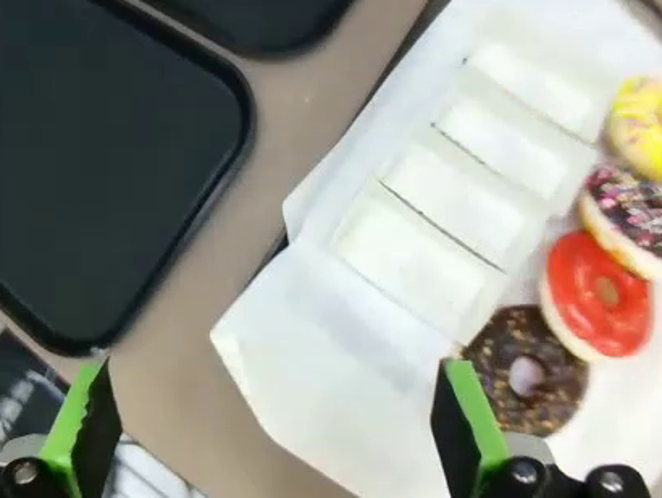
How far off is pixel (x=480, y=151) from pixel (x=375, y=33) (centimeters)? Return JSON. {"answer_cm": 13.9}
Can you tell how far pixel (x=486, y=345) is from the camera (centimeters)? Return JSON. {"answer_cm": 36.8}
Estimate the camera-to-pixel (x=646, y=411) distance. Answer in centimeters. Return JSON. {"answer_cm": 38.3}
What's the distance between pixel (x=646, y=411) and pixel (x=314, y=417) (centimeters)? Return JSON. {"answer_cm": 24.8}
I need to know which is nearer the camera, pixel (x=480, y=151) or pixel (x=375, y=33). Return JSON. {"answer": "pixel (x=480, y=151)"}
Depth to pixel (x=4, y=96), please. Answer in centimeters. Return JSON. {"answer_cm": 44.1}
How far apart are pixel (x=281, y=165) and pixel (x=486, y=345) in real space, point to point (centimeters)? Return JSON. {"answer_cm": 19.5}
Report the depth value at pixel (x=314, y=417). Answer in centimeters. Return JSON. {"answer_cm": 38.3}
